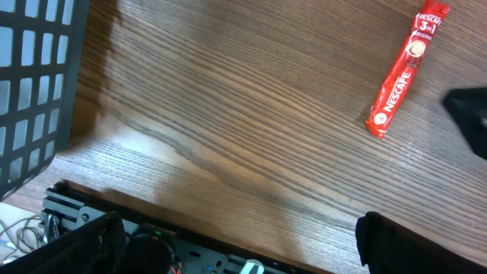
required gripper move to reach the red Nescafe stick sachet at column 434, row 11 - 0.20 meters right, then 0.08 meters up, then 0.22 meters forward.
